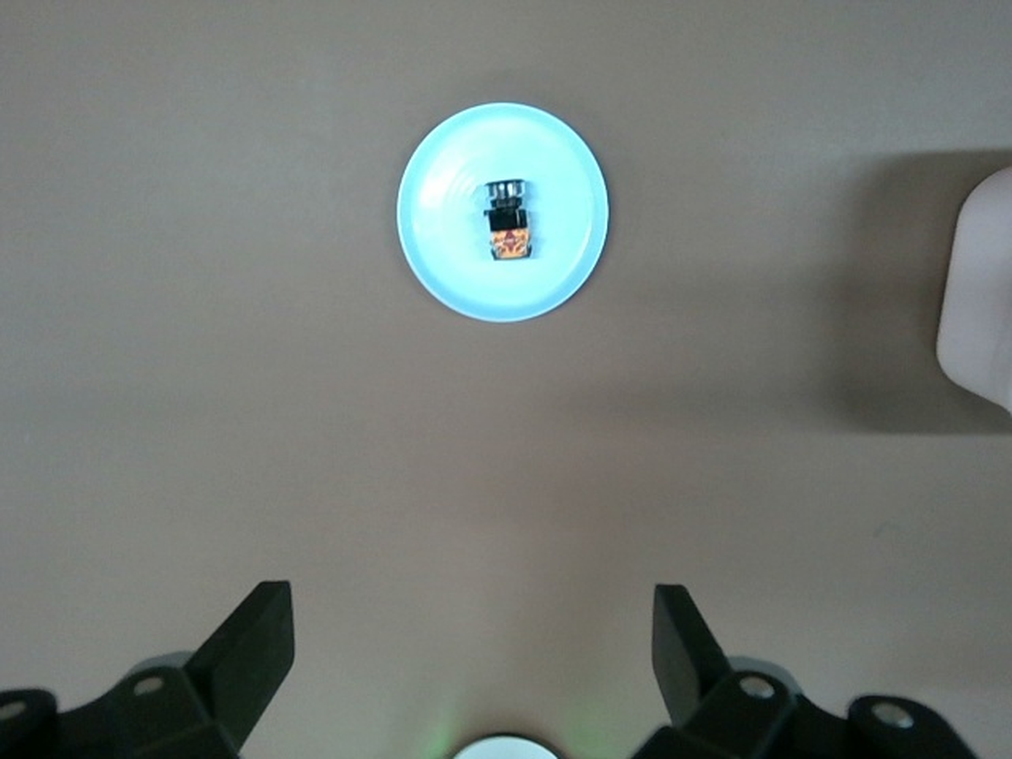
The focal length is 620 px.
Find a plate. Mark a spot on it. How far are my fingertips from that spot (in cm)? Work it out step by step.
Where the fingertips would meet: pixel (472, 618), depth: about 16.4 cm
Plate: pixel (497, 141), depth: about 53.1 cm
Forward = object depth - fingertip depth = 53.1 - 16.4 = 36.7 cm
Right of the fingertips: about -0.2 cm
Down from the fingertips: about -27.5 cm
Distance = sqrt(forward^2 + right^2 + down^2) = sqrt(36.7^2 + (-0.2)^2 + (-27.5)^2) = 45.9 cm
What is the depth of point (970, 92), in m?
0.514
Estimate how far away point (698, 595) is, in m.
0.645
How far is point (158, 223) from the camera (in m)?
0.568
